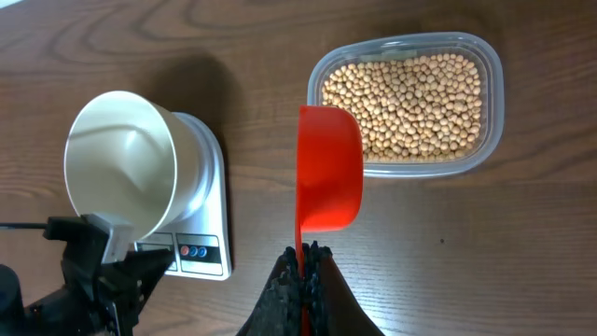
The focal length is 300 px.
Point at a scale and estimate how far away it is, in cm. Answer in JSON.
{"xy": [193, 236], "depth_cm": 39.7}
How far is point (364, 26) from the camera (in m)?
0.336
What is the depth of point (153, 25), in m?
0.437
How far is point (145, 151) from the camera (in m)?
0.399
